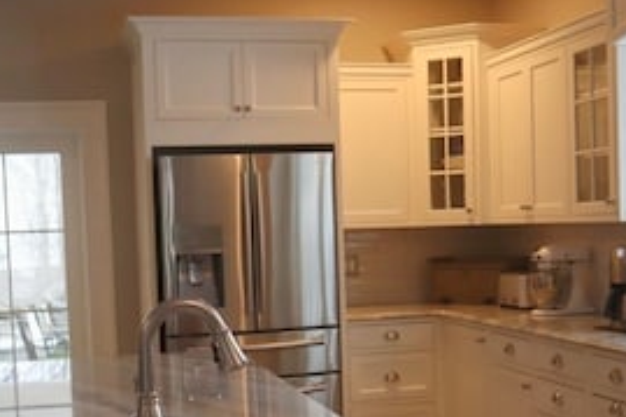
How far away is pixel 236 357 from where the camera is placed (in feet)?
4.82

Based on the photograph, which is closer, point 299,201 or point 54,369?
point 54,369

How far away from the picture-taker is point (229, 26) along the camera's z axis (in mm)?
4852

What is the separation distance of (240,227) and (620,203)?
1706 millimetres

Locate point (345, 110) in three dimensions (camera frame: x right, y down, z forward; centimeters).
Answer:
(17, -51, 536)

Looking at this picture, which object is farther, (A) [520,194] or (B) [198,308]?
(A) [520,194]

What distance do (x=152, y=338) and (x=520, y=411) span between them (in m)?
3.13

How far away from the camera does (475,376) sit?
4.84 meters

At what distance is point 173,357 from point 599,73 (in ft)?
7.10

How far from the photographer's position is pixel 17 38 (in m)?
5.32

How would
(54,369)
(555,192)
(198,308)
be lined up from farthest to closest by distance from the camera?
(555,192)
(54,369)
(198,308)

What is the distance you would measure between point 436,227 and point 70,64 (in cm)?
216

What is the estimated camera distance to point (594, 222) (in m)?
4.48

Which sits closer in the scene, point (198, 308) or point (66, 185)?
point (198, 308)

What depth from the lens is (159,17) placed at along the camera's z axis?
503 centimetres

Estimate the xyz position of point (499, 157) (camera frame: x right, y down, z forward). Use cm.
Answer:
(95, -25, 517)

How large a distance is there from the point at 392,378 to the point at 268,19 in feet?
6.18

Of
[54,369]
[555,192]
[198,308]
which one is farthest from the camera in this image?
[555,192]

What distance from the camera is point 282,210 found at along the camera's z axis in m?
4.78

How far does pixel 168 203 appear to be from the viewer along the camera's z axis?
466cm

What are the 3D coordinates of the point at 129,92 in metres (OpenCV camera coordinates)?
(-0.97, -0.61, 5.41)

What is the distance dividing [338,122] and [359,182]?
1.65 feet

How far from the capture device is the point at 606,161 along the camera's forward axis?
4242 mm
